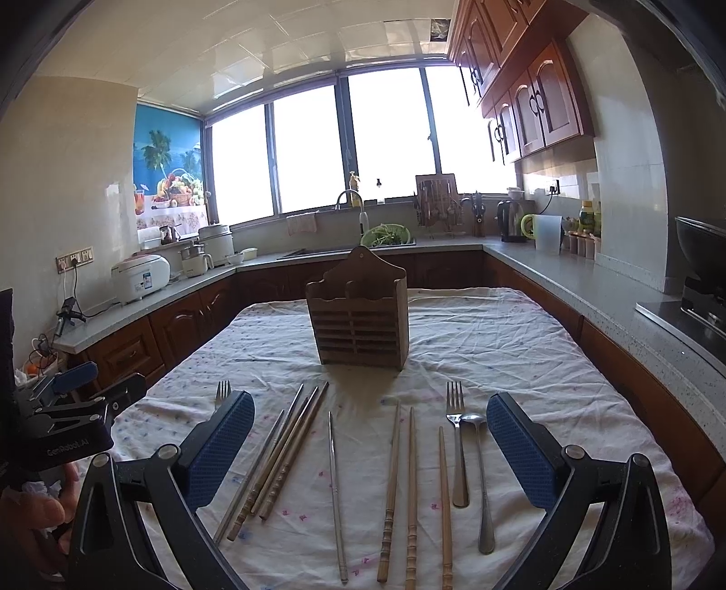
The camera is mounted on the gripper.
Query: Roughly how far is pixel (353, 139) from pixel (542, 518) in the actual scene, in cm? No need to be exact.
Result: 230 cm
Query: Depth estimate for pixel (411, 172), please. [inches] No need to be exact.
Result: 74 in
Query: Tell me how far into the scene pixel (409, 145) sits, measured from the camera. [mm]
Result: 1832 mm
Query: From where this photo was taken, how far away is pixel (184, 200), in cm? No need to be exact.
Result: 182 cm
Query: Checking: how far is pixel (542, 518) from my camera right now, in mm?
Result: 151 mm
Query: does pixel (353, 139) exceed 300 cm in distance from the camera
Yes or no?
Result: No
